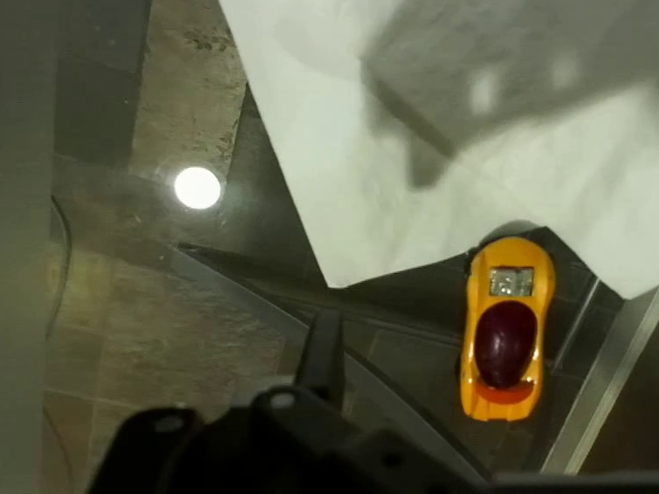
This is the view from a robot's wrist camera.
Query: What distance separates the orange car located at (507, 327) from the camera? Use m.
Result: 0.217
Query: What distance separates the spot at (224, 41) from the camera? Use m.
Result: 0.204
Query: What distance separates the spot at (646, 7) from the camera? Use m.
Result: 0.177
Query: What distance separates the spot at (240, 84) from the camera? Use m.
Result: 0.210
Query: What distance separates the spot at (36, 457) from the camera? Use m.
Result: 0.300
